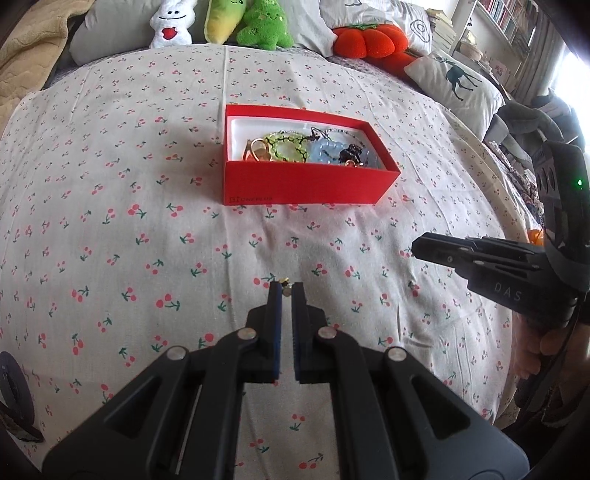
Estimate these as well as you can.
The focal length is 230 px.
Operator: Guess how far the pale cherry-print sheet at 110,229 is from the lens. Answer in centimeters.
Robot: Approx. 15.4 centimeters.
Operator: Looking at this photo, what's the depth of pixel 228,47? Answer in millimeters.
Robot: Approx. 355 millimeters.
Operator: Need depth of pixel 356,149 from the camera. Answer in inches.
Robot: Approx. 8.7 inches.
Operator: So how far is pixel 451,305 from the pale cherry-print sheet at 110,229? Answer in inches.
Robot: Approx. 13.7 inches.
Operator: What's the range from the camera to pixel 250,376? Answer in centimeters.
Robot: Approx. 6.1 centimeters.
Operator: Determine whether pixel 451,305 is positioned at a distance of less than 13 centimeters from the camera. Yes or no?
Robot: No.
